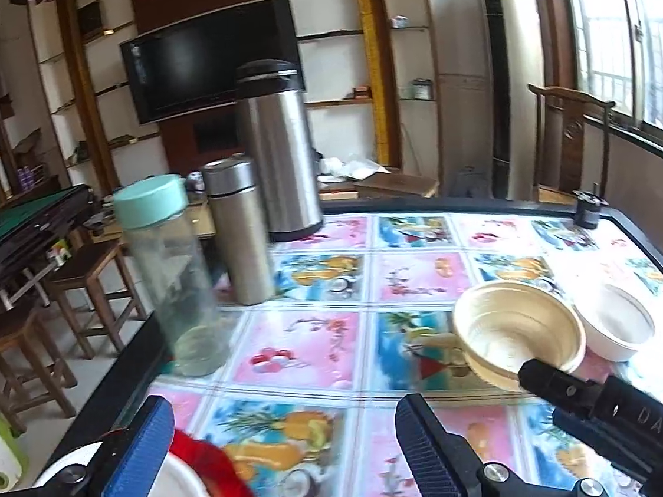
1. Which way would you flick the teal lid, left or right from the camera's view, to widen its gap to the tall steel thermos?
Left
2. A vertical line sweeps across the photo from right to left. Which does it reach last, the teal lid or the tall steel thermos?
The teal lid
